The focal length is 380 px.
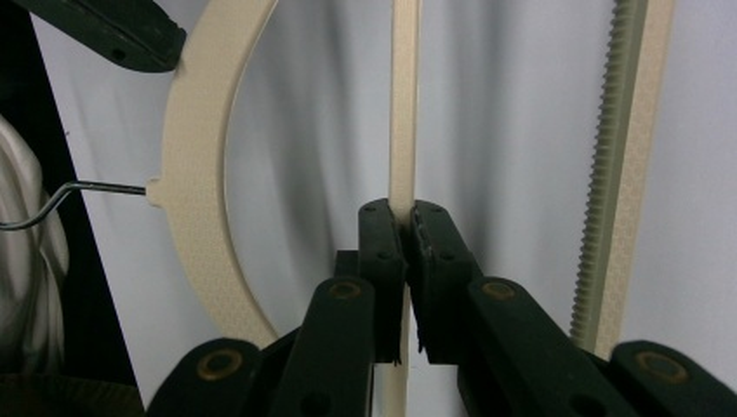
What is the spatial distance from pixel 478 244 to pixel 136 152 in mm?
149

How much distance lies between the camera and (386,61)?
0.142 m

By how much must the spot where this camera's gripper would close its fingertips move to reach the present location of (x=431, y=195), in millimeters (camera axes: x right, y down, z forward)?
(16, -12, 37)

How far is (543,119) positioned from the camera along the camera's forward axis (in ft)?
0.457

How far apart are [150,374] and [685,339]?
0.235 meters

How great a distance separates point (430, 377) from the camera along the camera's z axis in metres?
0.164

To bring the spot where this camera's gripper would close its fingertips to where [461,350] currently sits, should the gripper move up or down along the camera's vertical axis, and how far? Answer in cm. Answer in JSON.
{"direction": "down", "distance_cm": 2.1}

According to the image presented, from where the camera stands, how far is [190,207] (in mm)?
89

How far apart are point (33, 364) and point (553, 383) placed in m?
0.316

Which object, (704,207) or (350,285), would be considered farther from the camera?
(704,207)

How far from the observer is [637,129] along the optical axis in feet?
0.251

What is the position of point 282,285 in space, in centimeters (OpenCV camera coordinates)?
(-3.7, 3.4, 16.5)

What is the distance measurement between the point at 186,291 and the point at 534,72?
17.1 centimetres

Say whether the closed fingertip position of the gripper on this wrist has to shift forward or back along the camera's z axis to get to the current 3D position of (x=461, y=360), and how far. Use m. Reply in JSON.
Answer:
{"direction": "back", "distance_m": 0.039}

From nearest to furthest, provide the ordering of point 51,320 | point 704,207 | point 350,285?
1. point 350,285
2. point 704,207
3. point 51,320

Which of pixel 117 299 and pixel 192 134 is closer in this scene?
pixel 192 134

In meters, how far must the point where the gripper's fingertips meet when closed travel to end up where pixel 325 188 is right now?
0.051

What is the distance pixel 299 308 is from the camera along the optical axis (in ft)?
0.543

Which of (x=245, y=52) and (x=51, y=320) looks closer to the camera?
(x=245, y=52)

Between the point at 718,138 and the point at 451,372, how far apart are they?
0.439 feet

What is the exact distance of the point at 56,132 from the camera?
205 millimetres

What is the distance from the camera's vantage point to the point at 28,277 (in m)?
0.224

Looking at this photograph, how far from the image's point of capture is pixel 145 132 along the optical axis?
159 mm

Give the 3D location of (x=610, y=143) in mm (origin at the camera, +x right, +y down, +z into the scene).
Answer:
(50, -13, 78)

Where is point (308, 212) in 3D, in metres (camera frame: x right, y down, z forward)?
(-0.025, 0.002, 0.157)

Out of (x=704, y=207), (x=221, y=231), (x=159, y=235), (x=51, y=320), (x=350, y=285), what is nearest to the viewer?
(x=350, y=285)

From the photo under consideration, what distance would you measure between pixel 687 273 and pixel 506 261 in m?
0.067
